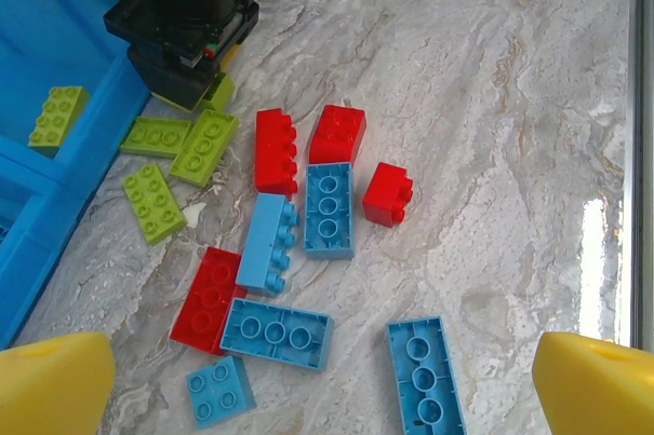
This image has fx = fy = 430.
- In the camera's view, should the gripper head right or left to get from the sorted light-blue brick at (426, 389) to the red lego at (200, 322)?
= left
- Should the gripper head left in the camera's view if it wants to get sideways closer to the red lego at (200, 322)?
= yes
